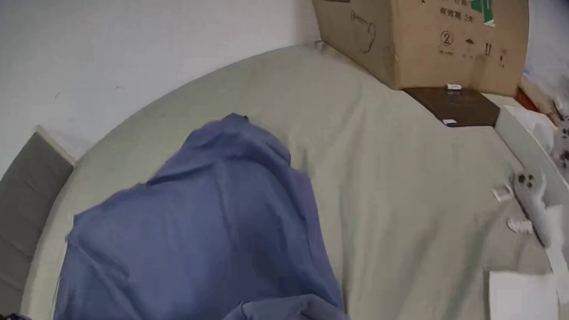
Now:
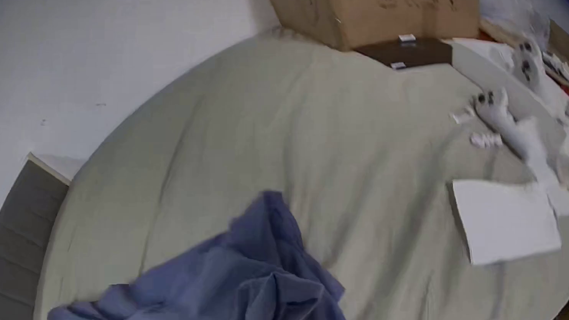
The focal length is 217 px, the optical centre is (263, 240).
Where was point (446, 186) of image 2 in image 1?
[483, 274]
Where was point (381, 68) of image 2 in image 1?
[432, 121]
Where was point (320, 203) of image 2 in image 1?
[374, 272]
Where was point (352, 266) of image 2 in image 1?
out of view
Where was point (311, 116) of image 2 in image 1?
[366, 163]
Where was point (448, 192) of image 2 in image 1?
[484, 280]
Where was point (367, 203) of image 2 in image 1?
[417, 280]
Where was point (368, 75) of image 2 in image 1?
[421, 126]
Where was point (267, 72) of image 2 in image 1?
[314, 94]
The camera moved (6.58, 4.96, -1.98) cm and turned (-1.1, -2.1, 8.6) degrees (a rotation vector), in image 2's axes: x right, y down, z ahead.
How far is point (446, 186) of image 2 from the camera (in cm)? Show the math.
In image 1: (483, 274)
Lens distortion: too large to triangulate
Estimated depth ≈ 16.8 cm
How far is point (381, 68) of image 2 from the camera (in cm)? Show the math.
In image 1: (432, 121)
Lens distortion: too large to triangulate
Estimated depth ≈ 28.0 cm
